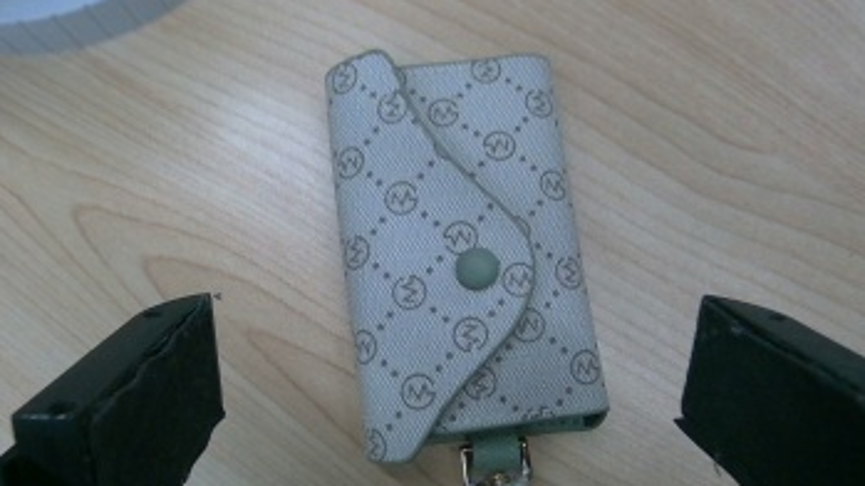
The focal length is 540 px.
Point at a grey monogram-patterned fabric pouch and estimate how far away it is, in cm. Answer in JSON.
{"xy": [479, 363], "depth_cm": 13.0}
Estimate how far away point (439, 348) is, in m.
0.132
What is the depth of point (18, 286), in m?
0.164
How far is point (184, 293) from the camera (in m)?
0.162
